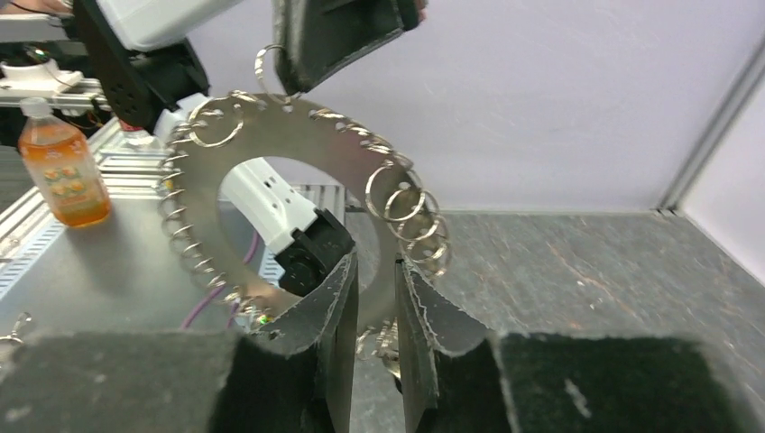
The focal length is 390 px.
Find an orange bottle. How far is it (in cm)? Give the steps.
Position in the image: (59, 161)
Opposite edges: (33, 97), (85, 226)
Size in pixels = √((85 - 33)² + (226 - 97)²) = 139 px
True size ≈ 20.6 cm
Depth = focal length × true size / size in pixels = 390 × 20.6 / 139 = 57.8 cm
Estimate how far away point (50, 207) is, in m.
0.61
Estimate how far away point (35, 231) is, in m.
0.63
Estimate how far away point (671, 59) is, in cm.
67.3
